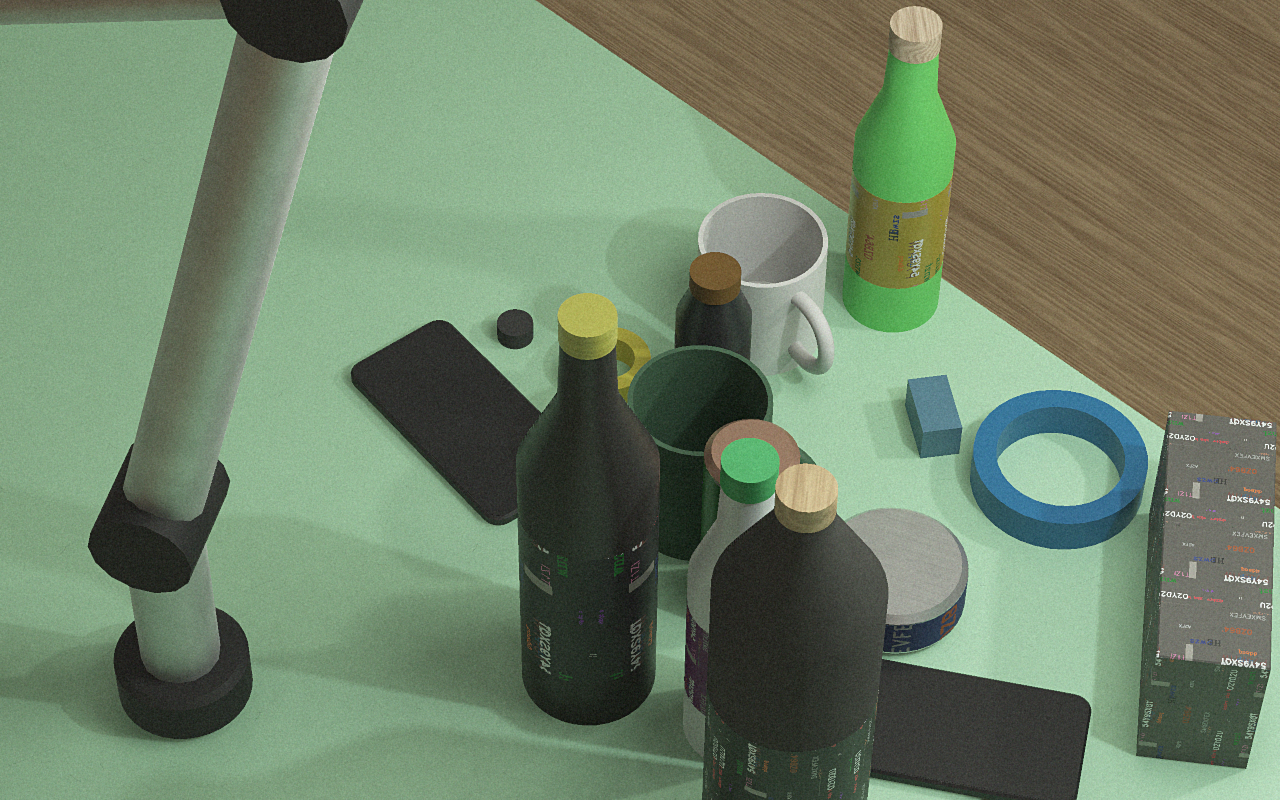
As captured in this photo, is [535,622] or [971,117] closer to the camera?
[535,622]

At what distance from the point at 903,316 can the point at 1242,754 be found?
0.367 meters

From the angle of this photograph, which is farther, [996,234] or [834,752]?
[996,234]

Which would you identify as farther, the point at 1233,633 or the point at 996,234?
the point at 996,234

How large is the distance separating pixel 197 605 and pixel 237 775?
0.108 meters

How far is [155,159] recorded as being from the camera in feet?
7.286

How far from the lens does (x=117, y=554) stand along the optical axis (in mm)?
1812

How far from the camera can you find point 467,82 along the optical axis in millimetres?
2270

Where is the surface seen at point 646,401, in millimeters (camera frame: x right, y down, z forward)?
(4, 1, 2003)

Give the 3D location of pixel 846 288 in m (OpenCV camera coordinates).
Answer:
(0.127, -0.069, 2.130)

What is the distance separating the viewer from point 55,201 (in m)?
2.196

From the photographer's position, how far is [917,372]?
2108mm

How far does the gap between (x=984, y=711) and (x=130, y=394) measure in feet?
1.821

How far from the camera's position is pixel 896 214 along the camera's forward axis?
2050mm

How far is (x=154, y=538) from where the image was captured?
5.882 ft

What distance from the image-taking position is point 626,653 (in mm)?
1893

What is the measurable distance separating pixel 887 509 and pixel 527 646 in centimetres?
23.2

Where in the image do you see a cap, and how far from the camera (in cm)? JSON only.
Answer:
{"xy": [515, 329], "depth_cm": 211.1}
